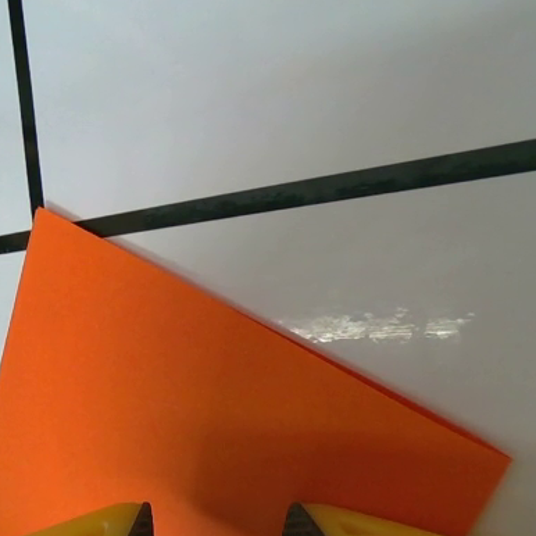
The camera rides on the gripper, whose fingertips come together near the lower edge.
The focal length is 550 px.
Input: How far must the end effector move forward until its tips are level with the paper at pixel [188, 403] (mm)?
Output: 15
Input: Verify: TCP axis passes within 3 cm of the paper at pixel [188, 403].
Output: yes
